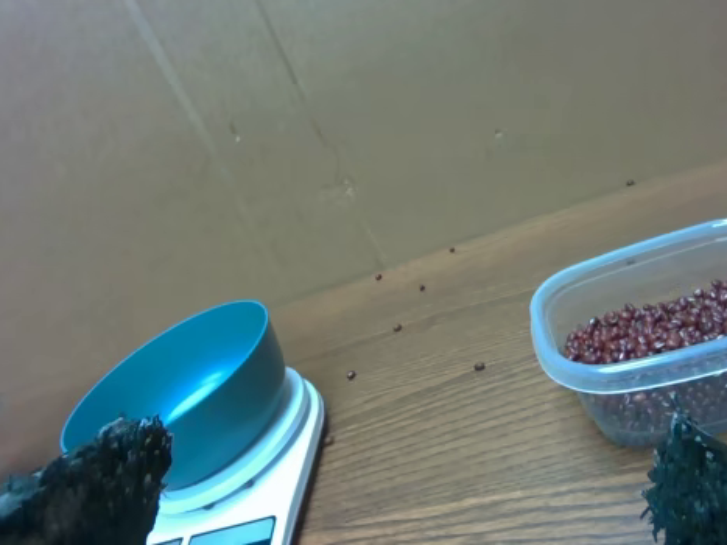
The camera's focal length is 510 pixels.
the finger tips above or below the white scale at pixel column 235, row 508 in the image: Above.
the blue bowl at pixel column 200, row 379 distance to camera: 45.9 centimeters.
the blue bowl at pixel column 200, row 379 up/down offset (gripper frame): Down 21.6 centimeters.
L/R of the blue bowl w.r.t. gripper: Left.
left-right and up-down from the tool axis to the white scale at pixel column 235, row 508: Left 12.4 centimeters; down 22.4 centimeters.
